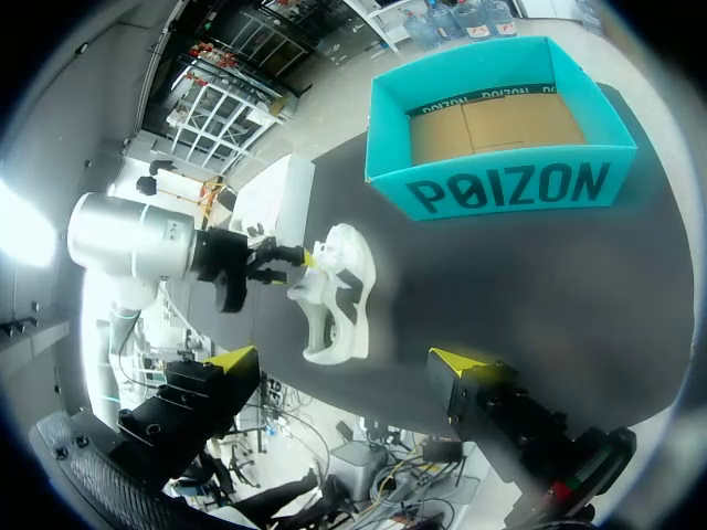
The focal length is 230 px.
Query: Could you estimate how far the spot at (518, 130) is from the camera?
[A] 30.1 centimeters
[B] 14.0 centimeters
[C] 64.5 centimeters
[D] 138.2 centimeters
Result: [A]
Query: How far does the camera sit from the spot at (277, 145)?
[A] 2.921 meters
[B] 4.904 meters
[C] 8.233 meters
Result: [A]
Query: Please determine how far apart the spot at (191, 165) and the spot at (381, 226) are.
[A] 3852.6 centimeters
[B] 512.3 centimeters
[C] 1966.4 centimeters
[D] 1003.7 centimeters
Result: [B]
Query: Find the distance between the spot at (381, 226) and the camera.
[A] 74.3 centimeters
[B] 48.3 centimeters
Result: [B]
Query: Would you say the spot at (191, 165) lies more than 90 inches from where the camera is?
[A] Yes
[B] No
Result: [A]
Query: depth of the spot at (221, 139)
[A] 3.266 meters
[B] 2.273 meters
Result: [A]
